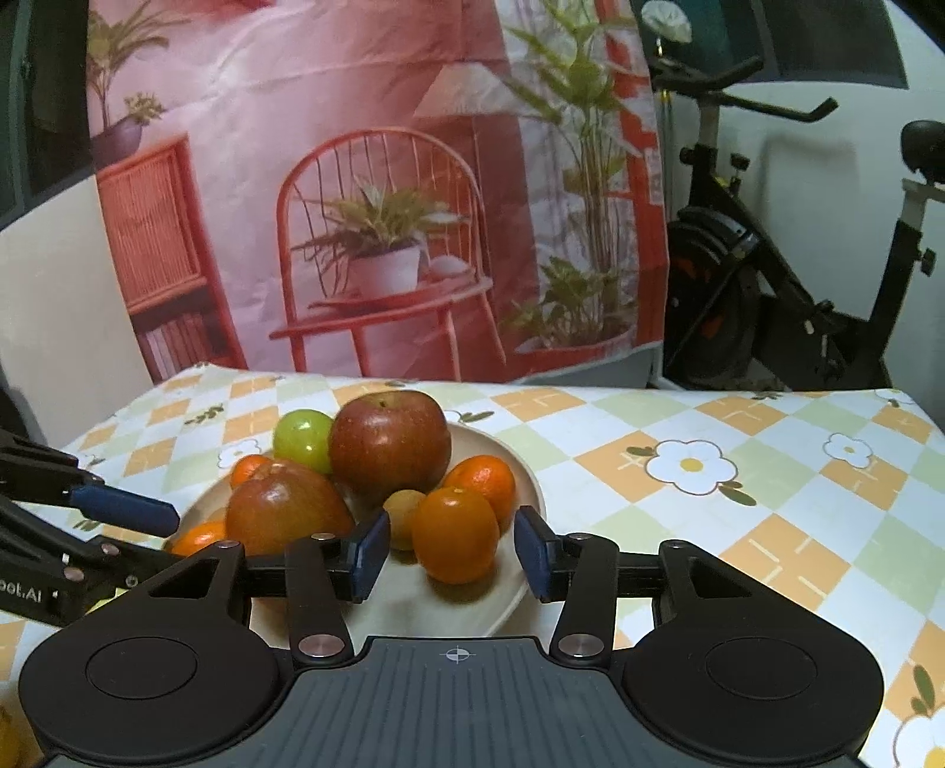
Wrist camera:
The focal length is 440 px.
Q: Is the orange near column 454, row 523 small enough across to fit a 6 centimeters opening? Answer yes or no.
A: yes
Q: Next: the green apple near column 300, row 438 or the yellow fruit near column 401, row 505, which is closer to the camera?
A: yellow fruit
